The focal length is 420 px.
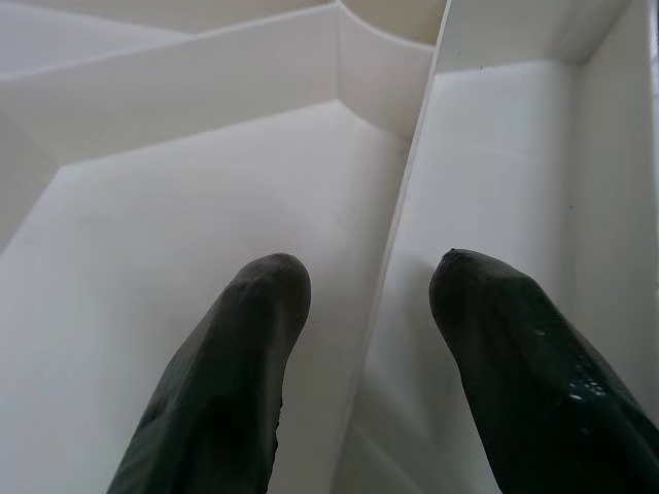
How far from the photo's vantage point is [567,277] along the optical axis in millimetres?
117

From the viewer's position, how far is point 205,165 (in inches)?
6.26

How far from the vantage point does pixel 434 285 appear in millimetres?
97

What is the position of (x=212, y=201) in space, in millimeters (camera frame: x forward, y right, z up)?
(149, -43, 15)

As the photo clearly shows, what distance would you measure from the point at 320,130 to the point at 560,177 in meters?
0.08

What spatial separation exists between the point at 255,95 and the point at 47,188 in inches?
3.49

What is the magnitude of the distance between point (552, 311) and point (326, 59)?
0.380 ft

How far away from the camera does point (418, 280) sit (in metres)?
0.12

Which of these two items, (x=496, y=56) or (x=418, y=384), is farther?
(x=496, y=56)

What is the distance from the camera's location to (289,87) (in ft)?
0.50

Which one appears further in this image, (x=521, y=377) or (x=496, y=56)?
(x=496, y=56)

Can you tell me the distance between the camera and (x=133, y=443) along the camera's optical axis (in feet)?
0.20

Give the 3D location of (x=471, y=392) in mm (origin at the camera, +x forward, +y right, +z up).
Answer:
(81, 26, -29)

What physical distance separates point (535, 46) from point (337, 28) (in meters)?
0.07

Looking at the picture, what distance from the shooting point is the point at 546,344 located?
0.06 metres

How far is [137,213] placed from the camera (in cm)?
15.0

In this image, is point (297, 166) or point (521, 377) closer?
point (521, 377)

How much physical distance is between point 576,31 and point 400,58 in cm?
6.5

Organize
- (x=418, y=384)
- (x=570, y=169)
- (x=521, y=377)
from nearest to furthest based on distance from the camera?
1. (x=521, y=377)
2. (x=418, y=384)
3. (x=570, y=169)

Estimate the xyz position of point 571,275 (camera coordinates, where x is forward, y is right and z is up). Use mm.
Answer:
(117, 67, -9)

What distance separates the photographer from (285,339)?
0.08 metres

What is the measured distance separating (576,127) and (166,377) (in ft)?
0.48

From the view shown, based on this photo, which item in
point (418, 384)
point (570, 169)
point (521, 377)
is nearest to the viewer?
point (521, 377)
